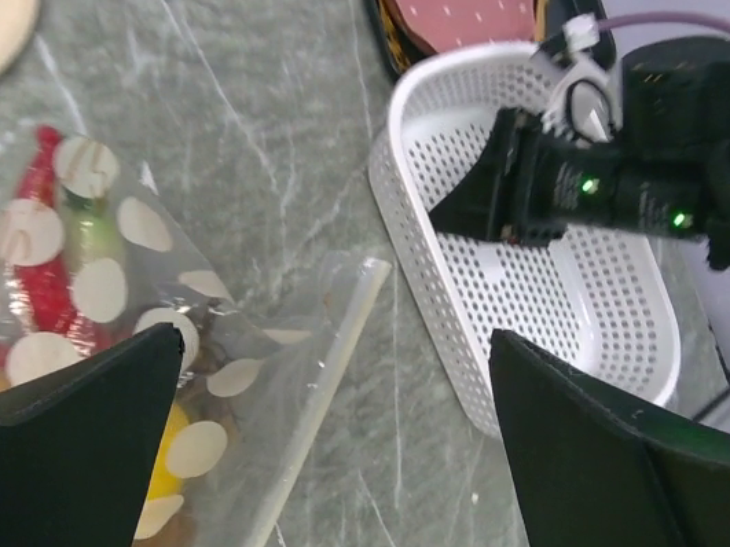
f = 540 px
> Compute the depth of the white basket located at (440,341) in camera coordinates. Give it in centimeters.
roughly 46.2 cm
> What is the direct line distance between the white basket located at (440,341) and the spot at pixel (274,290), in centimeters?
roughly 14.8 cm
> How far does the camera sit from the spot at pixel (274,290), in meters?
roughly 0.426 m
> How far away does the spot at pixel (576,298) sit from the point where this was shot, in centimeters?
roughly 57.4 cm
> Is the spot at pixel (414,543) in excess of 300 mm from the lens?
yes
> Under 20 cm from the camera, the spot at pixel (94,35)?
no
